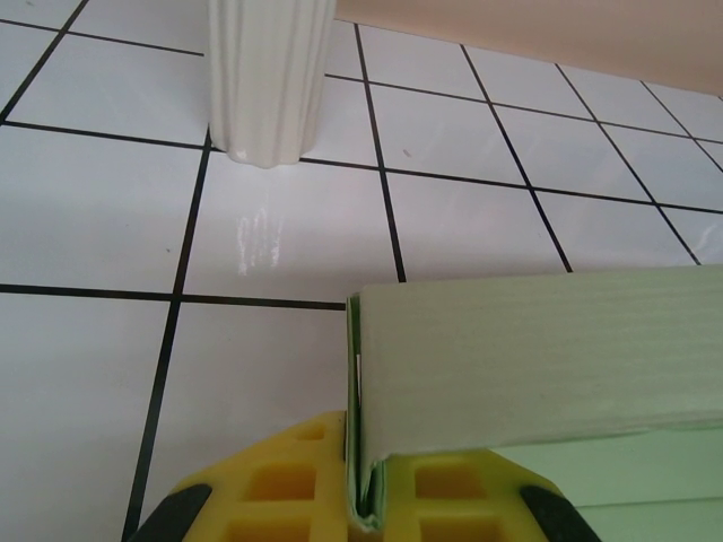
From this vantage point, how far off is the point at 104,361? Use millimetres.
~160 millimetres
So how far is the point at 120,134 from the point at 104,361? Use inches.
~5.3 inches
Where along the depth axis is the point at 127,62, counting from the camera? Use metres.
~0.277 metres
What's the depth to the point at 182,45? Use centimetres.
~30.3 centimetres
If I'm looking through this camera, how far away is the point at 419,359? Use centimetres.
~6.7 centimetres
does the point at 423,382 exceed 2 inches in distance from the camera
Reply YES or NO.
YES
